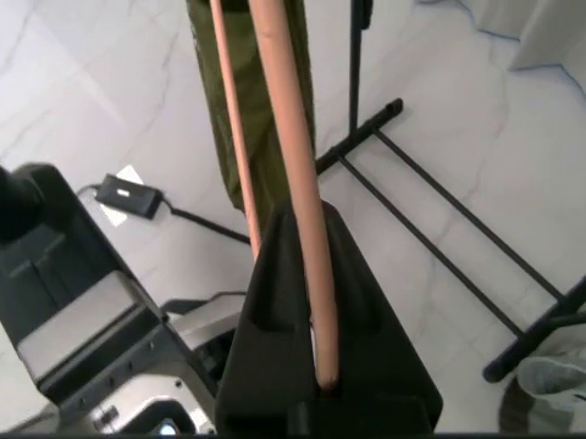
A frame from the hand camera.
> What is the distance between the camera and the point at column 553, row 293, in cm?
Approx. 105.0 cm.
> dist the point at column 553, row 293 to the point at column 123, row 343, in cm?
Approx. 106.0 cm.
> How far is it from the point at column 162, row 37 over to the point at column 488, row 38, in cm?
Approx. 119.0 cm.
